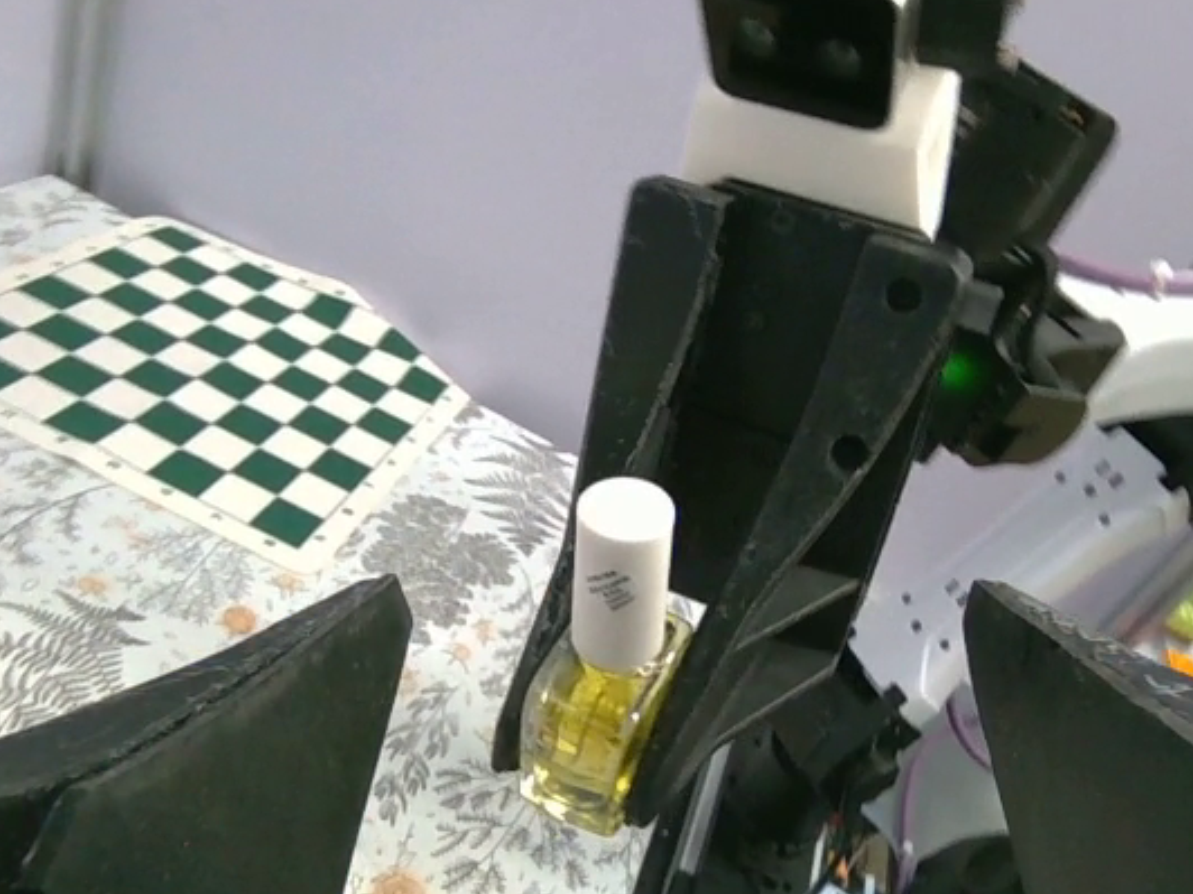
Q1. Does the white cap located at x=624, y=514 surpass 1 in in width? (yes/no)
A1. no

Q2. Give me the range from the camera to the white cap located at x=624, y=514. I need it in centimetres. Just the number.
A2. 15.1

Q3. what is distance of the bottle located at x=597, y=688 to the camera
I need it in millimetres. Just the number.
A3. 169

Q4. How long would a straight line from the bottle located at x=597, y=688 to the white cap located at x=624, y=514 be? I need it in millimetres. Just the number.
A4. 36

